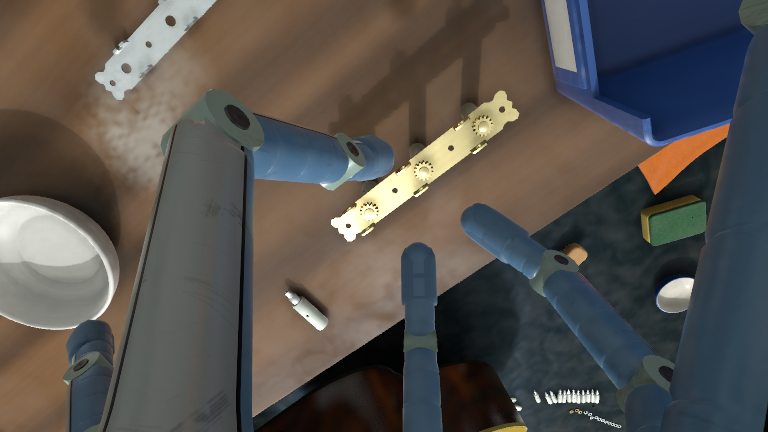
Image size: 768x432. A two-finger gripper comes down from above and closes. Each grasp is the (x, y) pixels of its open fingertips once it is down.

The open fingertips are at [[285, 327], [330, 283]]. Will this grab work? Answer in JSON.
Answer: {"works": true}

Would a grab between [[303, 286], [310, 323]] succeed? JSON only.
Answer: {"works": false, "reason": "slips"}

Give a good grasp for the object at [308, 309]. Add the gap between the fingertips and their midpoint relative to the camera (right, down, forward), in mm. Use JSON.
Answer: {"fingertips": [[290, 317], [323, 292]], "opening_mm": 31, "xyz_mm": [-51, 59, 283]}

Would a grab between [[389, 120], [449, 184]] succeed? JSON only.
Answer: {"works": true}

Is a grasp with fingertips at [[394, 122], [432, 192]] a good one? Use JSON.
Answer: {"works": true}

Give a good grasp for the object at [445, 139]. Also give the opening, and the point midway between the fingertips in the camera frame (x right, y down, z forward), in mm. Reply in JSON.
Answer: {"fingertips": [[393, 129], [436, 183]], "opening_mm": 39, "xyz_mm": [17, -32, 233]}

